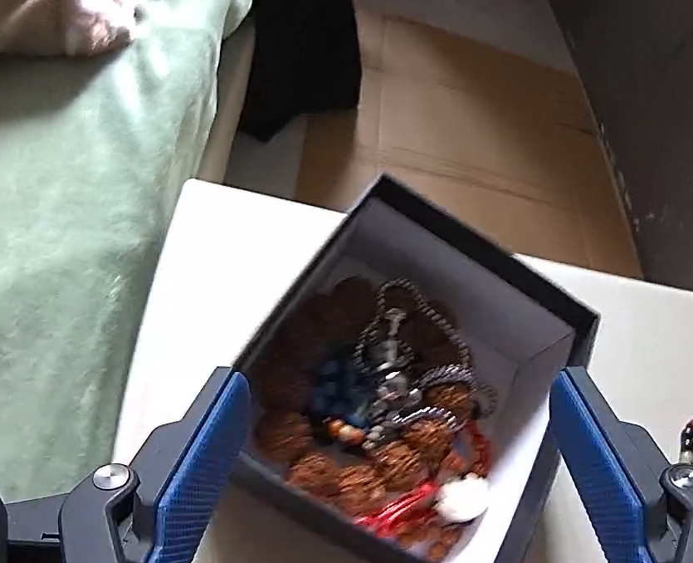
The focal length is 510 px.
Tell me the distance from the viewpoint to point (x=319, y=536). A rough figure will do. -> Depth: 17 centimeters.
How far does the camera sit from the black box near (x=524, y=325)? A rough figure will do. -> The depth is 21 centimeters.
How far into the scene is point (x=257, y=223), counting from the camera? A rough figure will do. -> Depth: 23 centimeters.
Work out whether point (x=524, y=111) or point (x=420, y=526) is the more distant one. -> Point (x=524, y=111), it's more distant.
Work out how far point (x=20, y=356) is from the camera's viewpoint. A rough figure will do. -> Looks like 17 centimeters.
dist the black box near (x=524, y=325) to point (x=535, y=357)? A rough figure will do. -> approx 2 centimeters
need distance point (x=20, y=356) to point (x=524, y=111)
A rough figure will do. -> Best guess: 110 centimeters.
